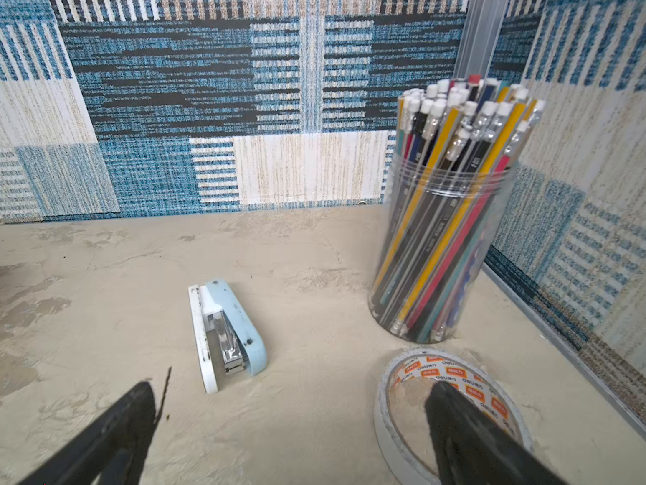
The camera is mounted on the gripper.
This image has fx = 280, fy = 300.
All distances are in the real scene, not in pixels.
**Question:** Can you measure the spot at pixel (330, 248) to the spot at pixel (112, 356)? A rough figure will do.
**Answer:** 26cm.

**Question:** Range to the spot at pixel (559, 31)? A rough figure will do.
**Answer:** 32cm.

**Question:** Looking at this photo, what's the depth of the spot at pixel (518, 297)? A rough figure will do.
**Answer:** 39cm.

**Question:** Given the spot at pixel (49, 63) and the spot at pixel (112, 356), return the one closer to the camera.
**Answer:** The spot at pixel (112, 356).

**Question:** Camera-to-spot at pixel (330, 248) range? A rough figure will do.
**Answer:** 38cm.

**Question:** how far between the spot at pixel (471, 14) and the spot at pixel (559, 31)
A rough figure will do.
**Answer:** 13cm.

